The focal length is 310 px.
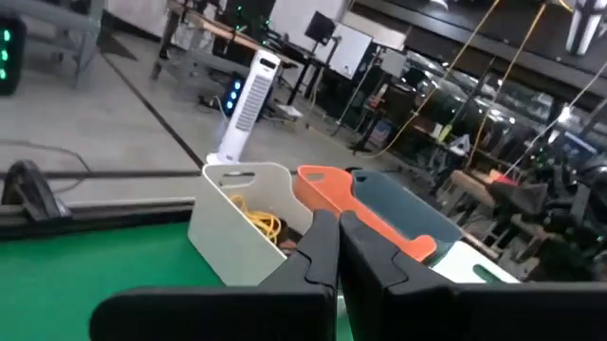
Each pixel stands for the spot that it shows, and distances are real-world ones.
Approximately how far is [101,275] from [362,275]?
0.291 meters

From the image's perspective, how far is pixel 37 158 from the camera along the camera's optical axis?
1589 millimetres

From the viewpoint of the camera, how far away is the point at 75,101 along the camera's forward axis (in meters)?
2.305

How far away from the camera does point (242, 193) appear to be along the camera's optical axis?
0.387m

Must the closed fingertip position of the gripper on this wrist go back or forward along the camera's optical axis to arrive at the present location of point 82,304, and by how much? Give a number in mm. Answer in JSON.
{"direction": "forward", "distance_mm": 137}

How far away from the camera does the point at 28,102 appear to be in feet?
6.611

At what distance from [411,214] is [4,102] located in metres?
2.511

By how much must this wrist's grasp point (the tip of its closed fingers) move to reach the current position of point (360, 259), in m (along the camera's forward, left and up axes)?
(-0.038, -0.003, -0.001)

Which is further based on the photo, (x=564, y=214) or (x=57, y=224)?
(x=564, y=214)

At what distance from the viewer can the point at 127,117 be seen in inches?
95.85

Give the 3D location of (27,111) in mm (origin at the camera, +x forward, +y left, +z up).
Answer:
(1934, 1771, 396)

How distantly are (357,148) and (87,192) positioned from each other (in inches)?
127.61

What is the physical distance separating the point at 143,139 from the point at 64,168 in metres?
0.671

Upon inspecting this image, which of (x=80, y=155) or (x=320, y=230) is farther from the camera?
(x=80, y=155)

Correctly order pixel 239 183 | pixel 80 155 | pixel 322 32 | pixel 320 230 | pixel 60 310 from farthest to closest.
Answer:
pixel 322 32 → pixel 80 155 → pixel 239 183 → pixel 60 310 → pixel 320 230

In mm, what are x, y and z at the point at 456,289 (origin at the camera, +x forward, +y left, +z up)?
(36, -18, -14)

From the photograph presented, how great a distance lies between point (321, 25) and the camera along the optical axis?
3677 millimetres

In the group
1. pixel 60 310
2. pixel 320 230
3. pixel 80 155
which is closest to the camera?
pixel 320 230

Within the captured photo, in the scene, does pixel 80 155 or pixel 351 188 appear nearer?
pixel 351 188

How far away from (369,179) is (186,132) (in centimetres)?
241.9

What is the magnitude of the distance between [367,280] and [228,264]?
0.257 metres

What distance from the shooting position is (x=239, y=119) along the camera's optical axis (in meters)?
2.114

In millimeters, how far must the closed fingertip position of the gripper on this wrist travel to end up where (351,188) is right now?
426

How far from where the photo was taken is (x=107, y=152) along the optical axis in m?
1.904

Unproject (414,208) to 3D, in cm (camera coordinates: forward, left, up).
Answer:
(59.9, -21.2, -6.9)

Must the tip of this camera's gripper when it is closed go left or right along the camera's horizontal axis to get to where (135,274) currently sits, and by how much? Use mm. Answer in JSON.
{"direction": "left", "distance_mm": 171}

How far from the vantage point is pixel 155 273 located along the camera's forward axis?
0.971 ft
